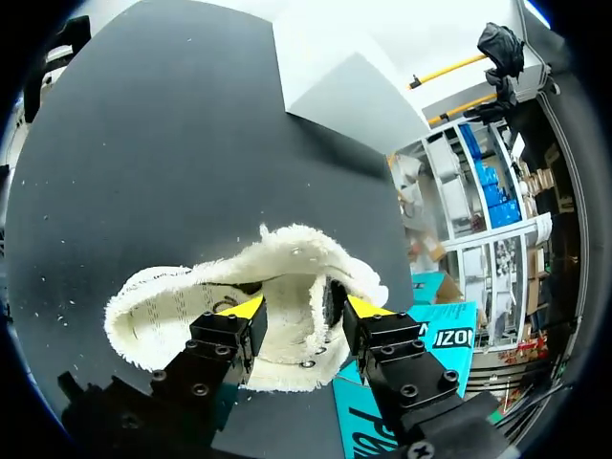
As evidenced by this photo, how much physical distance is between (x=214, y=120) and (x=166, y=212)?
119 millimetres

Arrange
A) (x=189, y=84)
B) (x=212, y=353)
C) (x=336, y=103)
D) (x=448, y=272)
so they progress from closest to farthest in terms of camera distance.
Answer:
(x=212, y=353) → (x=189, y=84) → (x=336, y=103) → (x=448, y=272)

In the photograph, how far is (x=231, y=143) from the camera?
198mm

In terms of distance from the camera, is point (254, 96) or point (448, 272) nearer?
point (254, 96)

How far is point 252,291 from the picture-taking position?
16.6cm

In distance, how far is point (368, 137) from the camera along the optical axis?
366mm

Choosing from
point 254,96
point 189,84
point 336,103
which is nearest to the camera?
point 189,84

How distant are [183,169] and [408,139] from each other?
0.426 meters

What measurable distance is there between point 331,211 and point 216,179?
0.158 m

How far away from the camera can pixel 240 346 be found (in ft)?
0.238

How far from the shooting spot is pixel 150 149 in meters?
0.137

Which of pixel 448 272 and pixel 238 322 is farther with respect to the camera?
pixel 448 272

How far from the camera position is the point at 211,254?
0.534 feet

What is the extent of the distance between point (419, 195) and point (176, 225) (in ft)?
7.173

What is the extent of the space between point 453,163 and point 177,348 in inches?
84.41

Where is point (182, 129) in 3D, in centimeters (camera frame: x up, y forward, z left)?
(10.0, 16.1, 12.8)

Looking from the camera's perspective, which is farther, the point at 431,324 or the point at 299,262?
the point at 431,324

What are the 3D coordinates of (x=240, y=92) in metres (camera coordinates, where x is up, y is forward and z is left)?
(0.182, 0.217, 0.090)

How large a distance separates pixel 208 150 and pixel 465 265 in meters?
2.127

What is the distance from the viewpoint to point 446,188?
1591 millimetres

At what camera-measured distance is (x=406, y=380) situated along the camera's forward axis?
4.9 centimetres

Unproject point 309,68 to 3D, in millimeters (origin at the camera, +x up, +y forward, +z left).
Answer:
(225, 222, -3)

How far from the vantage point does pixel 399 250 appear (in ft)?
1.287
